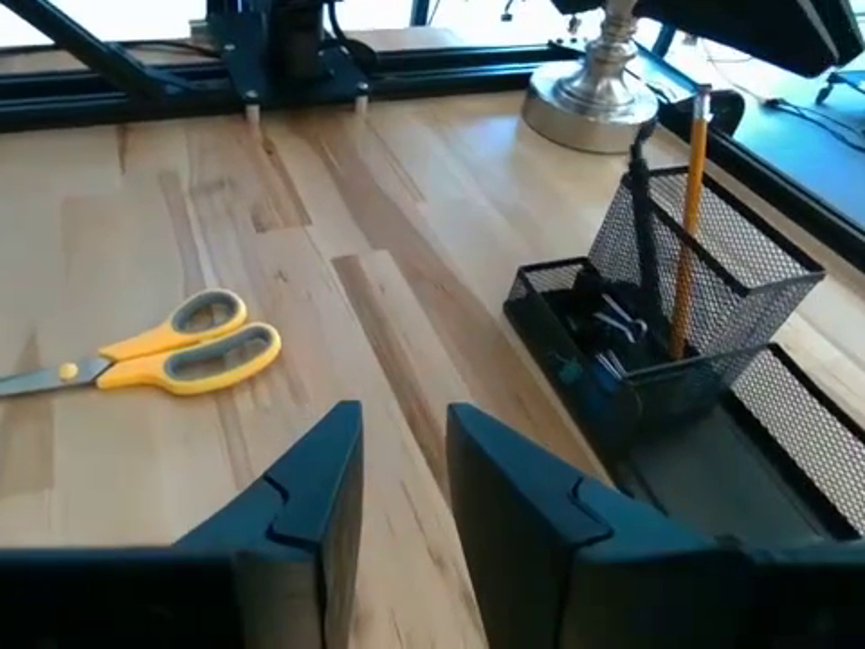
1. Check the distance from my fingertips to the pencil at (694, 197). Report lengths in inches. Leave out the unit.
12.0
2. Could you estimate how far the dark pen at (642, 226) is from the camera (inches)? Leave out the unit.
13.1
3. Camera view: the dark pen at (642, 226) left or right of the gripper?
right
